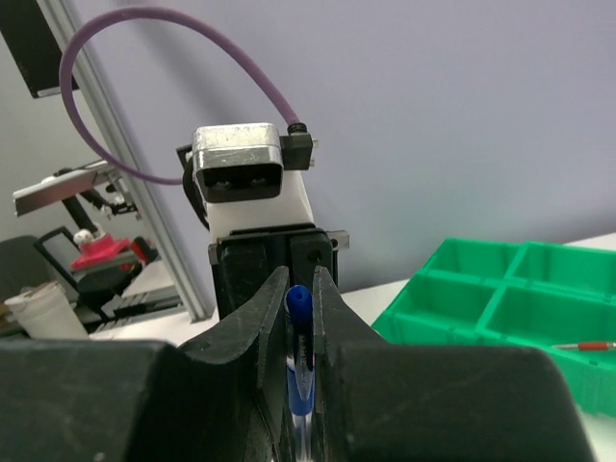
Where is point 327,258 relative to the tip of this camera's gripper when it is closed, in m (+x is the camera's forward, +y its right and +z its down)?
(0.052, 0.012, -0.003)

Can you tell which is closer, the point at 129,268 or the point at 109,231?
the point at 129,268

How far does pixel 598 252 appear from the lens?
546 mm

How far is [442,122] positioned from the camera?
68.7cm

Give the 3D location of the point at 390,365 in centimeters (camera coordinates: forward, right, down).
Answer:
(3.3, 0.6, 1.2)

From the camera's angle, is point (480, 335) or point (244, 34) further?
point (244, 34)

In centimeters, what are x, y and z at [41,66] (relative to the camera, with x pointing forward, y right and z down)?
(78.1, -57.4, -33.8)

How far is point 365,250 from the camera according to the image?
0.788 meters

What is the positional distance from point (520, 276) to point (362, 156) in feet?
1.105

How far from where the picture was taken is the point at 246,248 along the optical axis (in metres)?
0.193

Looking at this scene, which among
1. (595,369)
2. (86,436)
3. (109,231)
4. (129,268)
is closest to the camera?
(86,436)

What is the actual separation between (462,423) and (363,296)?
0.734 meters

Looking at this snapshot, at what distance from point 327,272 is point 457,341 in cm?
41.2

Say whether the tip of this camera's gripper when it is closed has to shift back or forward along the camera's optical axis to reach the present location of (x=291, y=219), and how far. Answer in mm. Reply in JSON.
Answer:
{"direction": "forward", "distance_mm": 67}

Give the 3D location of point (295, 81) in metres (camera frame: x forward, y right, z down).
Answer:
(0.659, -0.036, -0.257)

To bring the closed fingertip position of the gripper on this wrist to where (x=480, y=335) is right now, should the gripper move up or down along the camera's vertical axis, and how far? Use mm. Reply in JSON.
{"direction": "down", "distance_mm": 113}

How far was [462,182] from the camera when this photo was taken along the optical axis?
28.78 inches

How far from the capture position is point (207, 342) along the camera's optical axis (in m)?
0.076

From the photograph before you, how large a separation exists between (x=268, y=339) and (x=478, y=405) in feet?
0.199

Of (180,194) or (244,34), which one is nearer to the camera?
(244,34)

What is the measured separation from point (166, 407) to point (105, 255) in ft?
4.858

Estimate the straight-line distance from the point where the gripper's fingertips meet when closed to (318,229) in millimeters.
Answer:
61

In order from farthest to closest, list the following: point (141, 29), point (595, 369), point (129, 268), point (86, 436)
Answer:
point (129, 268) → point (141, 29) → point (595, 369) → point (86, 436)

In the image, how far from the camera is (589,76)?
2.153 feet

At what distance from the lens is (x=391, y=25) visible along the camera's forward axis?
62.4 centimetres

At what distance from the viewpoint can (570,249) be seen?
0.569 metres

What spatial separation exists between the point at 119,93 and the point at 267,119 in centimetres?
26.5
